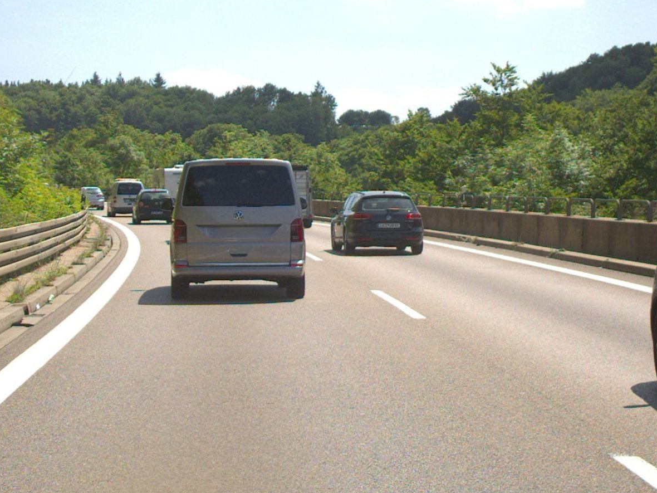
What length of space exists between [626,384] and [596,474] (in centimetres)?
488

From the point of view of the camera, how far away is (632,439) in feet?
39.0

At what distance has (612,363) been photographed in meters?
16.9

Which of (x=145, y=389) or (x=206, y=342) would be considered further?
(x=206, y=342)

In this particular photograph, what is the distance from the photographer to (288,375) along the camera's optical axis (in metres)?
15.7

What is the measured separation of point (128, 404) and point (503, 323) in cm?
876

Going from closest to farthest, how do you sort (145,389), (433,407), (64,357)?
1. (433,407)
2. (145,389)
3. (64,357)

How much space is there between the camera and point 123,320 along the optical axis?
873 inches

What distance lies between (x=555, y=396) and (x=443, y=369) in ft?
6.92

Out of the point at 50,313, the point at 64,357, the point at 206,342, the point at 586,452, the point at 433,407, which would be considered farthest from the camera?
the point at 50,313

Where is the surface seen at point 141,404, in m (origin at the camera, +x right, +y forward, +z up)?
(-1.33, 13.57, -1.12)

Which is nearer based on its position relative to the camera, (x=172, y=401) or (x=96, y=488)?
(x=96, y=488)

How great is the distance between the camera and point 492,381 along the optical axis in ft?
50.2

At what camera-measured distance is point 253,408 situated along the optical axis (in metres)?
13.4

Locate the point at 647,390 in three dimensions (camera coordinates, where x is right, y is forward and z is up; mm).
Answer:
(2436, 14694, -1095)

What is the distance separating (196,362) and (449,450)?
19.4ft

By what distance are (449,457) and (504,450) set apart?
42 cm

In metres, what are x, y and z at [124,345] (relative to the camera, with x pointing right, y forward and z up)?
(-1.99, 18.61, -0.96)

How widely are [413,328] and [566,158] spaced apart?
176ft

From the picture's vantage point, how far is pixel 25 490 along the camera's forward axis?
969 centimetres

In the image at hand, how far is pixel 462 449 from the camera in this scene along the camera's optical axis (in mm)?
11253

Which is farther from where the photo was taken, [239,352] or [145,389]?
[239,352]

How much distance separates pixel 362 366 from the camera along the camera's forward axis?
16.4m
